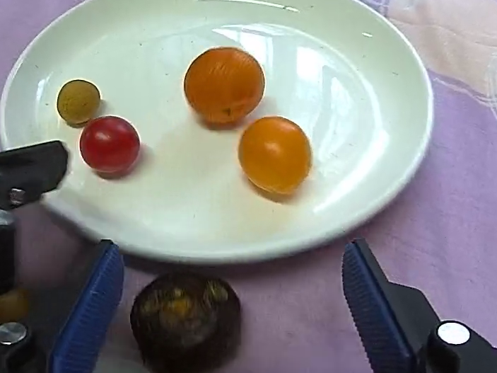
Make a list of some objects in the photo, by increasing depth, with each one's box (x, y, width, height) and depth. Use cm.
- orange tomato: [238, 116, 74, 79]; 20.3 cm
- red cherry tomato: [79, 116, 62, 60]; 21.0 cm
- orange tomato: [184, 47, 81, 79]; 23.0 cm

